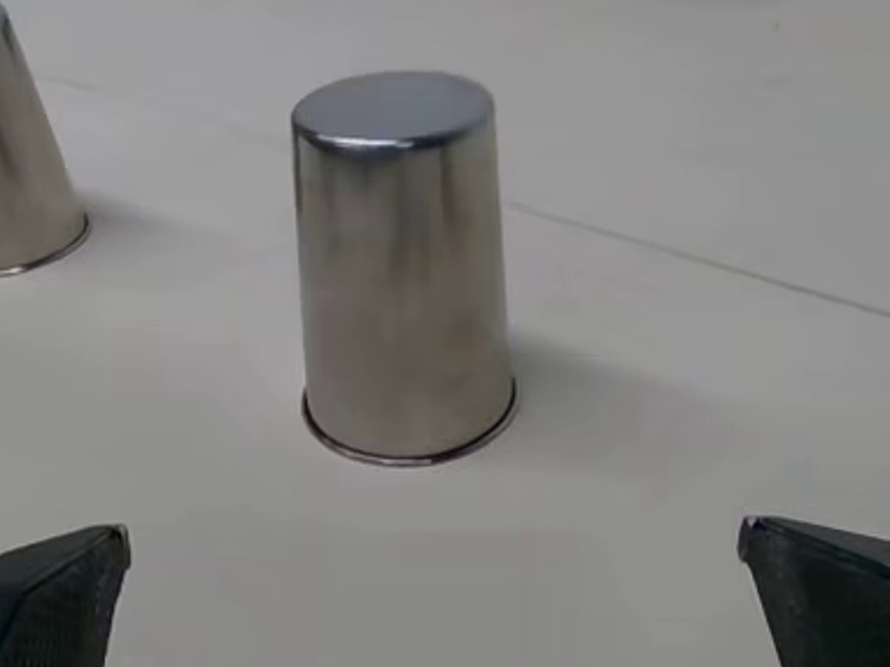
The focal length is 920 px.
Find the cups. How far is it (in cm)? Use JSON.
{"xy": [406, 274], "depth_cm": 20.4}
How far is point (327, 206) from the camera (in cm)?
20.3
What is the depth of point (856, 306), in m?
0.27
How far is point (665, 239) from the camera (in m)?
0.30
